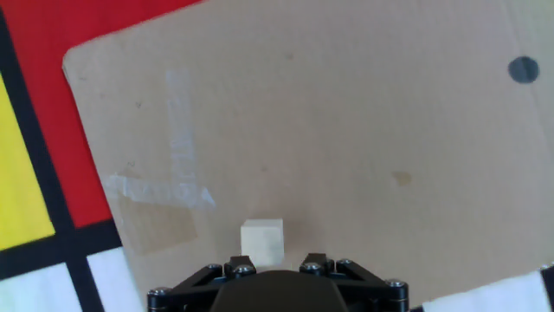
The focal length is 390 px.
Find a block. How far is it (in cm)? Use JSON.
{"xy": [262, 239], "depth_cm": 30.3}
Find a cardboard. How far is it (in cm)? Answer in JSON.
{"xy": [335, 116], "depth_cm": 32.9}
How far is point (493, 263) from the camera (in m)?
0.34
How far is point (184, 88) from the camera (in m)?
0.33
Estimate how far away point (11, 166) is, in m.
0.34
